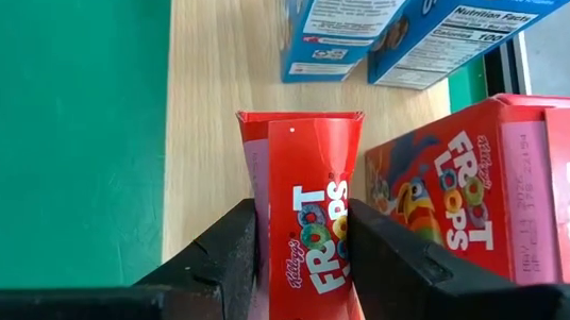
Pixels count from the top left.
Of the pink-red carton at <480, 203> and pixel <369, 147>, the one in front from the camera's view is the pink-red carton at <480, 203>.
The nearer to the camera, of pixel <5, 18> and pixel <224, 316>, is pixel <224, 316>.
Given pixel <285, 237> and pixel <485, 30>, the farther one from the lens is pixel <485, 30>.
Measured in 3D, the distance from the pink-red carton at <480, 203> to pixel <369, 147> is 4.6 in.
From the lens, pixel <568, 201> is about 4.4 in away.
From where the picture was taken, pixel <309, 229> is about 3.6 in away.
